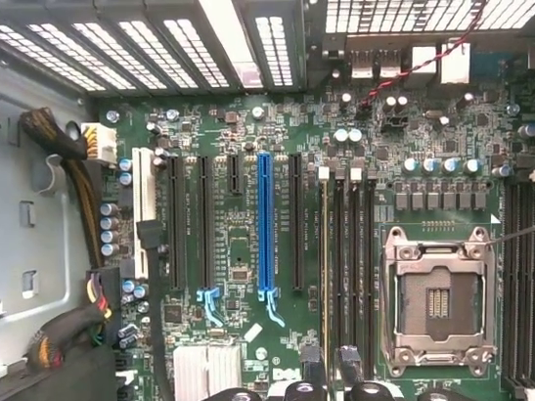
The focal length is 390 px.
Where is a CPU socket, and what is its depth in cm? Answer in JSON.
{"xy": [437, 284], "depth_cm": 26.1}
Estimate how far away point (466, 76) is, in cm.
22.9
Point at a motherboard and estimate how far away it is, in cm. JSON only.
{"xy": [331, 217], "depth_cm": 26.3}
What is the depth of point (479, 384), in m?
0.266
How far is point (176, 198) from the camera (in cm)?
26.1
